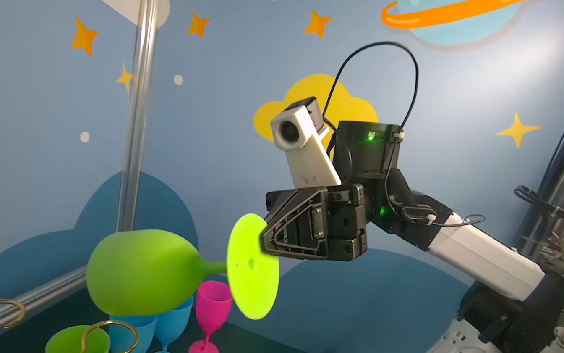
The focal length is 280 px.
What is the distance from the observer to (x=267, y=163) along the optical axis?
76.7cm

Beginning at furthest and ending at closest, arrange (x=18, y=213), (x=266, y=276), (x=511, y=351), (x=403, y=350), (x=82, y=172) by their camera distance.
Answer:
1. (x=403, y=350)
2. (x=82, y=172)
3. (x=18, y=213)
4. (x=511, y=351)
5. (x=266, y=276)

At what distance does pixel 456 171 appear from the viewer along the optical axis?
0.711 meters

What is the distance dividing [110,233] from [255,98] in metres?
0.567

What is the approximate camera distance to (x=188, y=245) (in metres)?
0.246

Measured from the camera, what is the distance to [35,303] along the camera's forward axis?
53.2 centimetres

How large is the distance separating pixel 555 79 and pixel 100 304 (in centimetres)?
89.4

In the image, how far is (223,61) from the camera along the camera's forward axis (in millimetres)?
760

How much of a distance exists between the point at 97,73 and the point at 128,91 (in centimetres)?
11.0

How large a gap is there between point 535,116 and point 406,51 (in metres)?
0.297

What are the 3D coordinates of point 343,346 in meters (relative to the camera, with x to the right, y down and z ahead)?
(0.176, 0.458, 0.782)

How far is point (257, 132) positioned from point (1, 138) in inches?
20.52

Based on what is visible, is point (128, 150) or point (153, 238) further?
point (128, 150)

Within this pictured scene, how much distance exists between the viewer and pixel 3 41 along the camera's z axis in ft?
1.470

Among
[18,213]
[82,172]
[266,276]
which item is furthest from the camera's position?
[82,172]

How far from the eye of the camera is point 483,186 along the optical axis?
706 millimetres

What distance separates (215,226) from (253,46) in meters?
0.455

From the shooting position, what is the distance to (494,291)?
40.2 cm

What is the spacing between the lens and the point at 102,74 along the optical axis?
0.660 m

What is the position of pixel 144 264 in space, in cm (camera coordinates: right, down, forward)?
(-12.2, 7.3, 23.1)

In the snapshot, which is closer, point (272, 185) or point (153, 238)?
point (153, 238)

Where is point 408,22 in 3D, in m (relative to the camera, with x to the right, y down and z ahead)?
(0.269, -0.304, 0.703)

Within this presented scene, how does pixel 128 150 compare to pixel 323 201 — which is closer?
pixel 323 201
